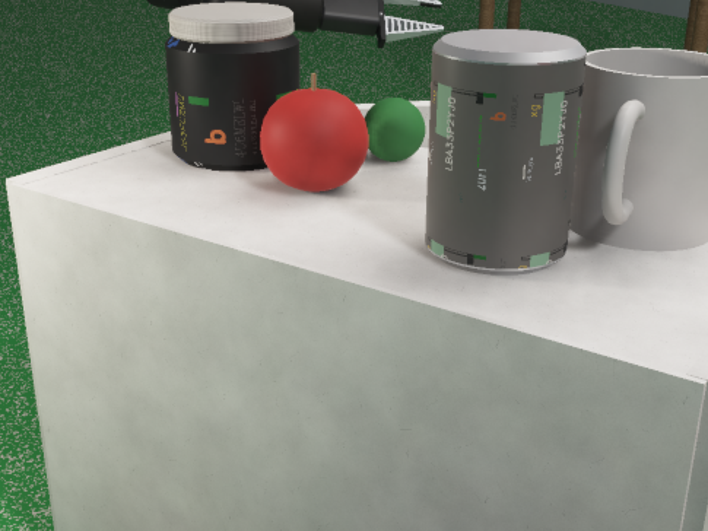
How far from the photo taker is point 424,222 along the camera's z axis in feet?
1.841

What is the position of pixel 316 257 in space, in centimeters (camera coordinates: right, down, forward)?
(-2.0, -0.4, 51.1)

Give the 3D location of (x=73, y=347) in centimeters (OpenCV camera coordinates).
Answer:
(-18.2, 5.3, 63.7)

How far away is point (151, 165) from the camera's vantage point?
66.0cm

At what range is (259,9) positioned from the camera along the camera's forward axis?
652mm

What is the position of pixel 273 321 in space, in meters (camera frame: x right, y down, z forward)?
(-0.043, 0.030, 0.522)

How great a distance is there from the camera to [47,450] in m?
0.697

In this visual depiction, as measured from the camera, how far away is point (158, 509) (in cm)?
64.0

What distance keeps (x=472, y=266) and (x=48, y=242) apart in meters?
0.281

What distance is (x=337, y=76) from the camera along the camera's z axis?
2454 mm

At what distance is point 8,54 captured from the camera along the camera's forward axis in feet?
8.829

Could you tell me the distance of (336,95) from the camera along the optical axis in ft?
1.942

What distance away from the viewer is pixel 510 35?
491 millimetres
